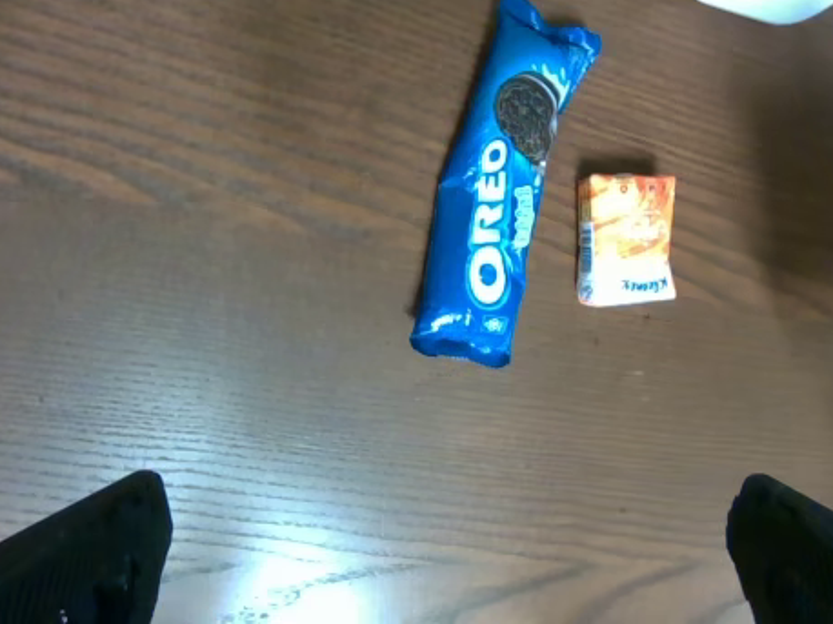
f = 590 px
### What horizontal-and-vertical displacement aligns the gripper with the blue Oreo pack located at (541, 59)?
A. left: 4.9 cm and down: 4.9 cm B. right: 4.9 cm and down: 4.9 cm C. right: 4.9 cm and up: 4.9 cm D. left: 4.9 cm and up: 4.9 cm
C

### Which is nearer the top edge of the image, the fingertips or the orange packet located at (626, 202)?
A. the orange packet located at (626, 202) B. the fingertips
A

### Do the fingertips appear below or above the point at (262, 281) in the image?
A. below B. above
A

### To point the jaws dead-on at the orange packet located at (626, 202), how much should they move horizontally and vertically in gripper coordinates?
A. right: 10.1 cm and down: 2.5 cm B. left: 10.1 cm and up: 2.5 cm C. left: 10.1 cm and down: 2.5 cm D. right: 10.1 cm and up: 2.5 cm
A

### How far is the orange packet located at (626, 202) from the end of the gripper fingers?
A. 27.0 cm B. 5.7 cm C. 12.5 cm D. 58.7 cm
A

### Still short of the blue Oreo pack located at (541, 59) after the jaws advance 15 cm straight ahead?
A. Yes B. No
A

